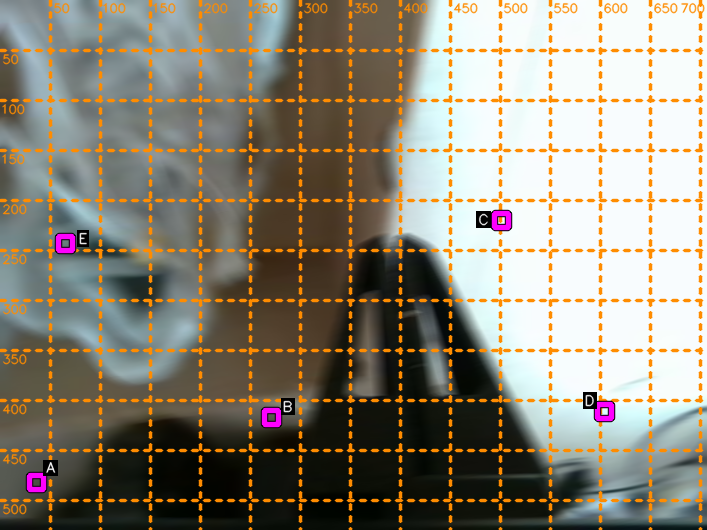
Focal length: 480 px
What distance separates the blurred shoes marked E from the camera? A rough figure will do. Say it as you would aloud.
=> two hundred eight millimetres
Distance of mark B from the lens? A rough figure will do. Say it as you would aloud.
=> five hundred twenty-four millimetres
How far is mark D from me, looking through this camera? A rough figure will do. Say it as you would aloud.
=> six hundred fifty-eight millimetres
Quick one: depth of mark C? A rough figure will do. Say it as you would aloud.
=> three hundred eighty millimetres
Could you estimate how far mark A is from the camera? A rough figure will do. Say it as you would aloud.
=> five hundred twenty-two millimetres
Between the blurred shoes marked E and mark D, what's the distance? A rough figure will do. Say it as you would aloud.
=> six hundred ninety-one millimetres
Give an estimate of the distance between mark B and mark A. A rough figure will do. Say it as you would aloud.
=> two hundred seventy-two millimetres
